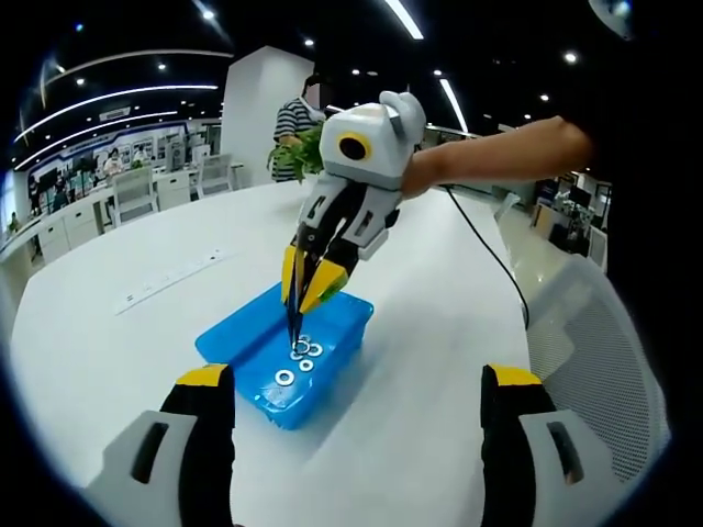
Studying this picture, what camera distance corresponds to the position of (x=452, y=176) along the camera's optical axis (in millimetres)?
247

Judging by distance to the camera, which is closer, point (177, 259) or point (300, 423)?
point (300, 423)

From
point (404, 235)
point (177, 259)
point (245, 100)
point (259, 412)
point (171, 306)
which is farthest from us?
point (245, 100)

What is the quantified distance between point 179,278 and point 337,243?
13.81 inches

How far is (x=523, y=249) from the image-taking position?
3.16 m

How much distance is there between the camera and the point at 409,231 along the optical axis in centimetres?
68.7

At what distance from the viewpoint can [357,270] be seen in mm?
441

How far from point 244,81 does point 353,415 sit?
380.2cm

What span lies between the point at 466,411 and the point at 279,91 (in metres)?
3.64

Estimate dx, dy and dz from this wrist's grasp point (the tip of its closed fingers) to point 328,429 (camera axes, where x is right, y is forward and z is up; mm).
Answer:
(-29, 58, -93)

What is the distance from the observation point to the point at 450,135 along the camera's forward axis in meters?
4.77

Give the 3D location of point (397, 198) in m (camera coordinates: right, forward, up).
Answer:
(0.036, 0.198, 0.059)

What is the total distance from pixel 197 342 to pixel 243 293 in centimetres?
16.6

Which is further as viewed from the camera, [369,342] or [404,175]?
[369,342]

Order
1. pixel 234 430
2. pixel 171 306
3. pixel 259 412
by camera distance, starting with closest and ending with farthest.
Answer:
pixel 234 430
pixel 259 412
pixel 171 306

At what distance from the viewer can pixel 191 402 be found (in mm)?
56

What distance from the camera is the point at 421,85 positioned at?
3468 mm

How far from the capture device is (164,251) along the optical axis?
0.41 metres

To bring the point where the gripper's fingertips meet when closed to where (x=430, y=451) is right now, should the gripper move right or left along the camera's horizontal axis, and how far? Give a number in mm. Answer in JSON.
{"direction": "right", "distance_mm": 65}

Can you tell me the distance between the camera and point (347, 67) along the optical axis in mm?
3105

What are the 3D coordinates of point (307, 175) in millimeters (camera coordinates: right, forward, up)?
(-166, 727, 301)

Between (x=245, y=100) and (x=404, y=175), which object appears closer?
(x=404, y=175)

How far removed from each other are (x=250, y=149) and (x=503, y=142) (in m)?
3.24

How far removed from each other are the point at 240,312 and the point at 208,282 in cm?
17.8

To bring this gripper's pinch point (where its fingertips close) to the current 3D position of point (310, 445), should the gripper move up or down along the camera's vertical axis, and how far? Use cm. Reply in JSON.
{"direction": "down", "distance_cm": 10.1}

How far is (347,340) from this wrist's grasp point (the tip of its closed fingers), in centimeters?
10.9

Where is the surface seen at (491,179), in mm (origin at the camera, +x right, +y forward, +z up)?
(170, 242, 107)
